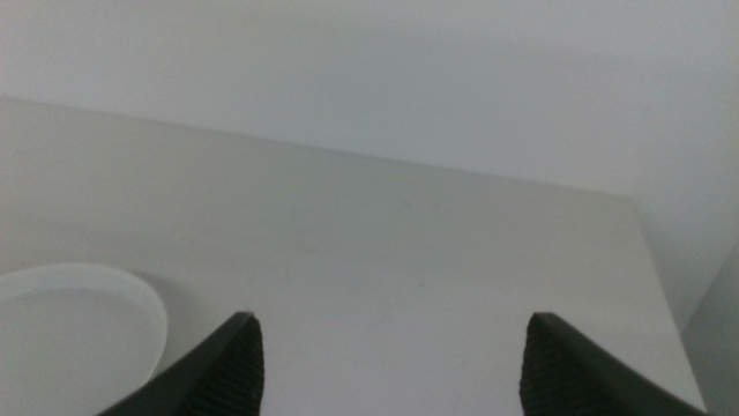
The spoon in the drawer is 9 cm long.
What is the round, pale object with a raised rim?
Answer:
It looks like a white plate or shallow bowl.
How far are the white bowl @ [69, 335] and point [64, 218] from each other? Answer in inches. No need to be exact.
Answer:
7
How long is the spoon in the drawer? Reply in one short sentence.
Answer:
The spoon in the drawer is 9 cm long.
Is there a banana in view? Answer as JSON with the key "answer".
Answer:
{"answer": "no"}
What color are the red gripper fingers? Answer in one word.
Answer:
Black
